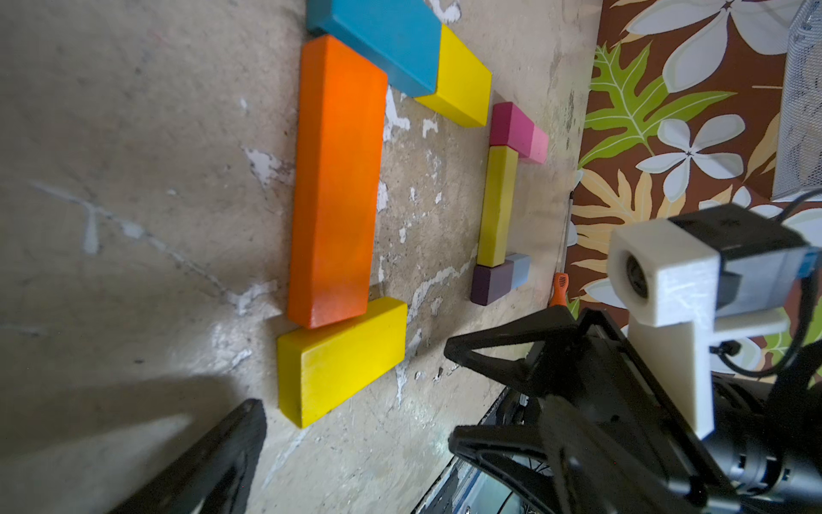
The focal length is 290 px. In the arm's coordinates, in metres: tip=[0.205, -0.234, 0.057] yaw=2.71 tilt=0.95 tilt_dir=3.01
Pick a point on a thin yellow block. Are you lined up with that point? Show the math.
Thin yellow block: pixel (332, 359)
Going straight down, the gripper lands at: (342, 377)
Gap right in the picture ≈ -0.004 m
Gap up in the picture ≈ 0.009 m
Picture right, in the arm's axes = (cos(yaw), sin(yaw)) = (cos(2.71), sin(2.71)) = (-0.908, 0.418)
Picture up, in the arm's axes = (-sin(yaw), cos(yaw)) = (-0.418, -0.908)
Move = gap right * picture right + gap up * picture up = -0.004 * (-0.908, 0.418) + 0.009 * (-0.418, -0.908) = (0.000, -0.010) m
Target = tip + move = (0.205, -0.234) + (0.000, -0.010) = (0.205, -0.244) m
Distance to move = sqrt(0.000^2 + (-0.010)^2) = 0.010 m
Lined up (within 0.02 m)? 0.010 < 0.02, so yes
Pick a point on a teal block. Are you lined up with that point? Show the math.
Teal block: pixel (392, 31)
Going straight down, the gripper lands at: (342, 377)
Gap right in the picture ≈ 0.029 m
Gap up in the picture ≈ 0.123 m
Picture right, in the arm's axes = (cos(yaw), sin(yaw)) = (cos(2.71), sin(2.71)) = (-0.908, 0.418)
Picture up, in the arm's axes = (-sin(yaw), cos(yaw)) = (-0.418, -0.908)
Move = gap right * picture right + gap up * picture up = 0.029 * (-0.908, 0.418) + 0.123 * (-0.418, -0.908) = (-0.078, -0.100) m
Target = tip + move = (0.205, -0.234) + (-0.078, -0.100) = (0.127, -0.334) m
Distance to move = sqrt((-0.078)^2 + (-0.100)^2) = 0.127 m
Lined up (within 0.02 m)? 0.127 >= 0.02, so no
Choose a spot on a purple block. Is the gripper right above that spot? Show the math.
Purple block: pixel (492, 279)
Going straight down, the gripper lands at: (342, 377)
Gap right in the picture ≈ 0.157 m
Gap up in the picture ≈ -0.002 m
Picture right, in the arm's axes = (cos(yaw), sin(yaw)) = (cos(2.71), sin(2.71)) = (-0.908, 0.418)
Picture up, in the arm's axes = (-sin(yaw), cos(yaw)) = (-0.418, -0.908)
Move = gap right * picture right + gap up * picture up = 0.157 * (-0.908, 0.418) + (-0.002) * (-0.418, -0.908) = (-0.142, 0.067) m
Target = tip + move = (0.205, -0.234) + (-0.142, 0.067) = (0.063, -0.167) m
Distance to move = sqrt((-0.142)^2 + 0.067^2) = 0.157 m
Lined up (within 0.02 m)? 0.157 >= 0.02, so no
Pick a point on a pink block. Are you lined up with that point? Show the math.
Pink block: pixel (512, 125)
Going straight down, the gripper lands at: (342, 377)
Gap right in the picture ≈ 0.169 m
Gap up in the picture ≈ 0.110 m
Picture right, in the arm's axes = (cos(yaw), sin(yaw)) = (cos(2.71), sin(2.71)) = (-0.908, 0.418)
Picture up, in the arm's axes = (-sin(yaw), cos(yaw)) = (-0.418, -0.908)
Move = gap right * picture right + gap up * picture up = 0.169 * (-0.908, 0.418) + 0.110 * (-0.418, -0.908) = (-0.199, -0.029) m
Target = tip + move = (0.205, -0.234) + (-0.199, -0.029) = (0.006, -0.263) m
Distance to move = sqrt((-0.199)^2 + (-0.029)^2) = 0.201 m
Lined up (within 0.02 m)? 0.201 >= 0.02, so no
